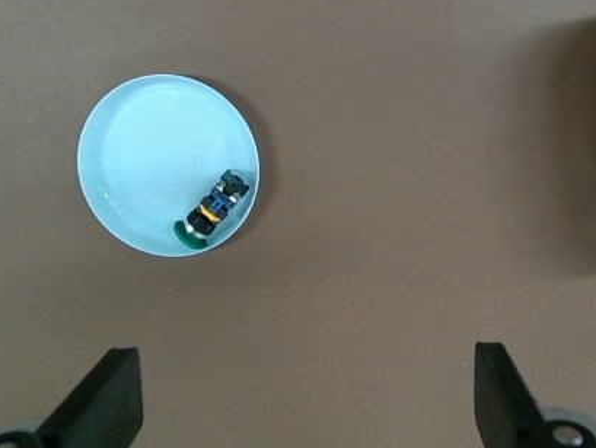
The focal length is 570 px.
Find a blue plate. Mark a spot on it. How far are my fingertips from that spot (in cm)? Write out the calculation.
Where the fingertips would meet: at (311, 354), depth ≈ 16.4 cm
Blue plate: at (146, 151), depth ≈ 57.7 cm
Ahead = object depth - fingertip depth = 57.7 - 16.4 = 41.3 cm
Right of the fingertips ≈ -19.5 cm
Down from the fingertips ≈ -5.2 cm
Distance = √(ahead² + right² + down²) = √(41.3² + (-19.5)² + (-5.2)²) = 46.0 cm
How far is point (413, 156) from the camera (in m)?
0.564
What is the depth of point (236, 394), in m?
0.614
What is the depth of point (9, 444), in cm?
10.4
